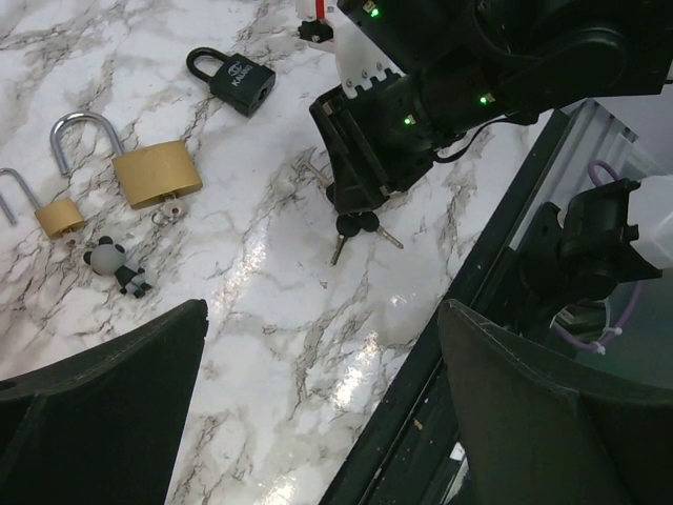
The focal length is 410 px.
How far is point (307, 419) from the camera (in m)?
0.36
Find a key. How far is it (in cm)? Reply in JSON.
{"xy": [368, 220], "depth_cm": 43.0}
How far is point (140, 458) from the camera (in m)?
0.10
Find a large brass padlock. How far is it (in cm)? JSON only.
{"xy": [155, 174], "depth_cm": 37.4}
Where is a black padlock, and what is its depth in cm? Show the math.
Position in the image: (242, 83)
Opposite edges: (193, 50), (265, 97)
Size in the image = √((265 - 193)² + (97 - 50)²) = 86 px
Physical size ≈ 9.2 cm
Depth = focal length × physical size / size in the image = 410 × 9.2 / 86 = 43.9 cm
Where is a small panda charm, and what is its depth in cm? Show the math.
Position in the image: (106, 258)
Opposite edges: (97, 246), (143, 296)
Size in the image = √((143 - 97)² + (296 - 246)²) = 68 px
Physical size ≈ 5.5 cm
Depth = focal length × physical size / size in the image = 410 × 5.5 / 68 = 33.2 cm
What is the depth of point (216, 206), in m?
0.40
